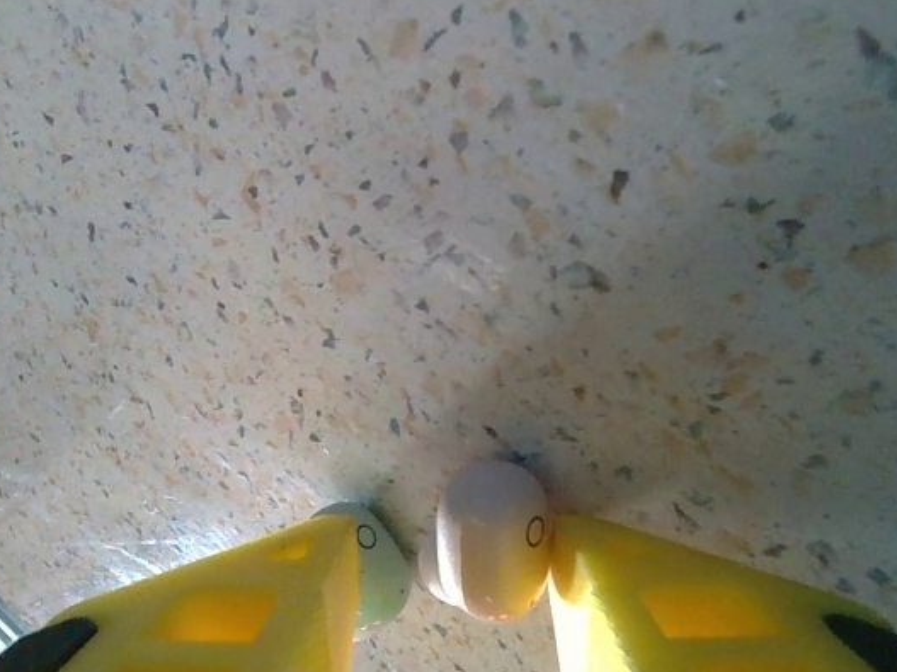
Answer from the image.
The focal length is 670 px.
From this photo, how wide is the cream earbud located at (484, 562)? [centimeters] 1.6 cm wide.
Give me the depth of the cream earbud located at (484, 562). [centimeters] 8.7 cm or so.
